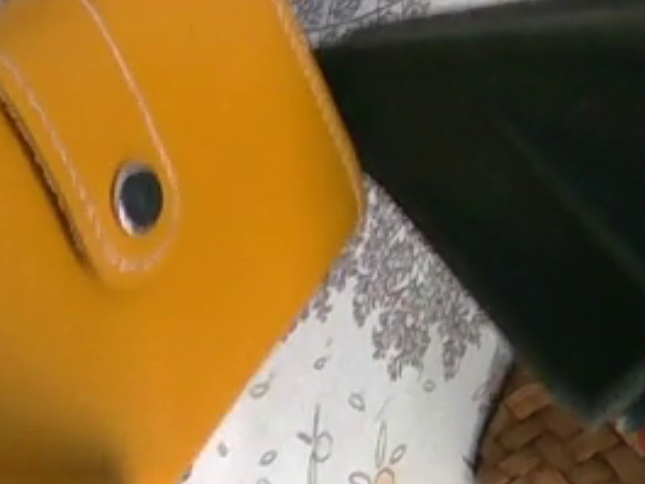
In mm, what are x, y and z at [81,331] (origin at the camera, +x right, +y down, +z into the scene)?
(-32, 12, 140)

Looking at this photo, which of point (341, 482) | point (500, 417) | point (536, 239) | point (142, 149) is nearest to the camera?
point (142, 149)

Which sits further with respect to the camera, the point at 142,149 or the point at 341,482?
the point at 341,482

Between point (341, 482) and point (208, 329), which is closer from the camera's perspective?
point (208, 329)

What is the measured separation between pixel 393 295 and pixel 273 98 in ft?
0.288

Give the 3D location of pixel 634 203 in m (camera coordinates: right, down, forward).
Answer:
(0.045, -0.005, 0.177)

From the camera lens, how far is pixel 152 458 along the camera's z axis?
15.2 centimetres

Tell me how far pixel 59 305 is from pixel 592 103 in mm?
87

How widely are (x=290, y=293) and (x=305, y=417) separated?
0.184 feet

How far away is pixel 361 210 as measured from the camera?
0.196m

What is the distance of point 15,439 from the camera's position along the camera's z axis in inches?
5.15

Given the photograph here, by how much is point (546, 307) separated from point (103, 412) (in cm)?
8.0

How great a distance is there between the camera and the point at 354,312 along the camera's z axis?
238 mm

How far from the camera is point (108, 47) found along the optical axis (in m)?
0.141

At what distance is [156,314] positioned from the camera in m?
0.152

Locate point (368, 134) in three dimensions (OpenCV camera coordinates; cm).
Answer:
(0.7, -1.8, 19.7)

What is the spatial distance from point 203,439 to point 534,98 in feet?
0.242

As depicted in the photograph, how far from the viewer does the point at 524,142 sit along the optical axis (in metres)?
0.183

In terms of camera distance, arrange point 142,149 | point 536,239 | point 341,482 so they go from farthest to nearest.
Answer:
1. point 341,482
2. point 536,239
3. point 142,149

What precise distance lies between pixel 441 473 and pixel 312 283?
11.6 cm

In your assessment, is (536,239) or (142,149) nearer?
(142,149)

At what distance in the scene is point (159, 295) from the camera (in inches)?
5.99

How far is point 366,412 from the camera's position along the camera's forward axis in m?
0.247
